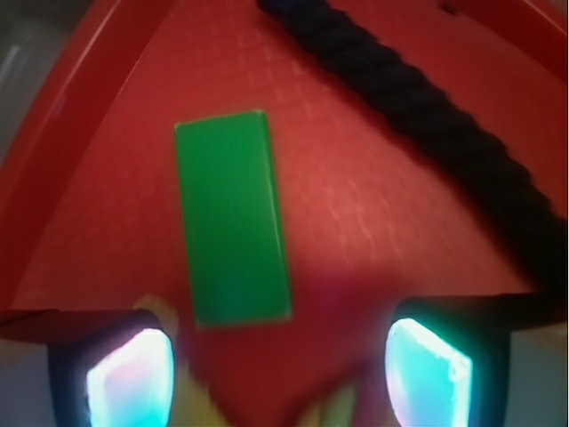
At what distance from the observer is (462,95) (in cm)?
9.8

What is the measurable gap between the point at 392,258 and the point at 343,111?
0.174 feet

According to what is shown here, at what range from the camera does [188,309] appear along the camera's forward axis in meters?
0.103

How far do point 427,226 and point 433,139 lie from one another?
29 mm

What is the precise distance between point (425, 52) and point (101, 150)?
124mm

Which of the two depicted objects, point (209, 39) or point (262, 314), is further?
point (209, 39)

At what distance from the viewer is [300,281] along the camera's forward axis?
0.099 metres

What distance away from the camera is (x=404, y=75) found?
0.096 meters

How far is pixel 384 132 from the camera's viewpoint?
0.100 m

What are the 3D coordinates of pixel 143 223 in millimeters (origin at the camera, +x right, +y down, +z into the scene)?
(-46, 2, 105)

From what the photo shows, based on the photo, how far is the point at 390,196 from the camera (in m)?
0.099

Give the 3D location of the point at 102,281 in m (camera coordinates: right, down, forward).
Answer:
(-0.062, 0.024, 0.106)

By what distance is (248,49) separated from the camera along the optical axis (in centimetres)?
10.5

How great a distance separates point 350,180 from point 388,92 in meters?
0.031

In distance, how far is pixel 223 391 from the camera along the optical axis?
0.326 feet

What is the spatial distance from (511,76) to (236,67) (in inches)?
3.95

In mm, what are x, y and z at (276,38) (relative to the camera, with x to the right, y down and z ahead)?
(2, -65, 104)

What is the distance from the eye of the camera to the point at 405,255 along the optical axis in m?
0.097

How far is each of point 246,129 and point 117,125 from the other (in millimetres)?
55

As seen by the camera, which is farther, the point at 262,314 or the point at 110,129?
the point at 110,129
